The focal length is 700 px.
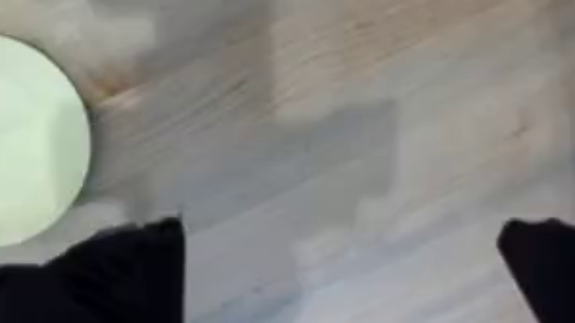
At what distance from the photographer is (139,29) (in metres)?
0.374

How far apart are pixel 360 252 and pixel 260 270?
0.201ft

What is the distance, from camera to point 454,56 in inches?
16.60

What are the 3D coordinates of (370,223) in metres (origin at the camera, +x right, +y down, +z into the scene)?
(0.048, 0.037, 0.426)

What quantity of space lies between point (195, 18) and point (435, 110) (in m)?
0.150

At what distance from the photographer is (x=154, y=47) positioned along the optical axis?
1.240 feet

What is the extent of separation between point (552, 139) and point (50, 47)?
29.8 centimetres

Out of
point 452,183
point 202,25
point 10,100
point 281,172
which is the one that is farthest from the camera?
point 452,183

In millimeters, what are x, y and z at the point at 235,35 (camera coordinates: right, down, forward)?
(-29, -69, 388)

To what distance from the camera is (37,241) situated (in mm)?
379

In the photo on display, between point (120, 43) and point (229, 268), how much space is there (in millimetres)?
144

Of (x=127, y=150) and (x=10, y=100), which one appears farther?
(x=127, y=150)

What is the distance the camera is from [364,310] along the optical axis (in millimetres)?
435

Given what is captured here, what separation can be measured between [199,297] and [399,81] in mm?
170

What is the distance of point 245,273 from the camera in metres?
0.412

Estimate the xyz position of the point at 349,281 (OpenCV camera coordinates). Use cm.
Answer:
(3.6, 7.3, 43.0)

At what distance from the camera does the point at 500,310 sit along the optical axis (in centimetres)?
45.8

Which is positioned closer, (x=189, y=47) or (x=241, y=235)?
(x=189, y=47)

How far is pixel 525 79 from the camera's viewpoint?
435mm

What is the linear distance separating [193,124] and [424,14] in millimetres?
144

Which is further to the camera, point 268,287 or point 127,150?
point 268,287

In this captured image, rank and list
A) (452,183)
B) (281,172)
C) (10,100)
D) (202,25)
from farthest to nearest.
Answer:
(452,183)
(281,172)
(202,25)
(10,100)

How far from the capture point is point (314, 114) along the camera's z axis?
407 millimetres
